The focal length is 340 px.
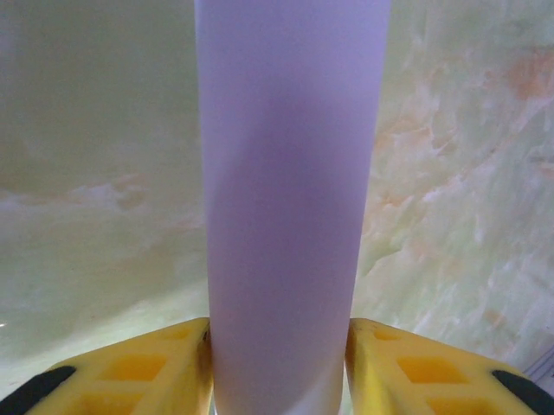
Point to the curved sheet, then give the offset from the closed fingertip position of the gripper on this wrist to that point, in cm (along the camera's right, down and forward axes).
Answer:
[290,217], offset (0.1, -2.8, -3.6)

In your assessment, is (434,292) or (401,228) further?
(434,292)

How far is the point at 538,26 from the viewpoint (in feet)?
0.618

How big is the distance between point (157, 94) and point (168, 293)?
60 mm

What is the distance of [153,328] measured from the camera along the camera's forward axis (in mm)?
107

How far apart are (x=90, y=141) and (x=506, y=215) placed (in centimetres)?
26.4

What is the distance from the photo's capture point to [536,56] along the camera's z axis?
19.7 cm

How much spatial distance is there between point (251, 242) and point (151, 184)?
0.154 ft

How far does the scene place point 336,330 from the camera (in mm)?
75

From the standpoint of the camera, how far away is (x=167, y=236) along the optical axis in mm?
101

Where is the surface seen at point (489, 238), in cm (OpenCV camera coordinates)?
(14.8, 2.2, 23.5)

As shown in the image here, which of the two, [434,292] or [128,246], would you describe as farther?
[434,292]

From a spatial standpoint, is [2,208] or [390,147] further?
[390,147]

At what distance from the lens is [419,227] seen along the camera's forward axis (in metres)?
0.179

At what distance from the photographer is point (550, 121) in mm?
236

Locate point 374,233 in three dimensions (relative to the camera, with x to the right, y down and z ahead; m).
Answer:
(0.045, 0.012, 0.158)

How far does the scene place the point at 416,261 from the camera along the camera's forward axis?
0.615 ft

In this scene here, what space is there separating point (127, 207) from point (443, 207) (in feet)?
0.535
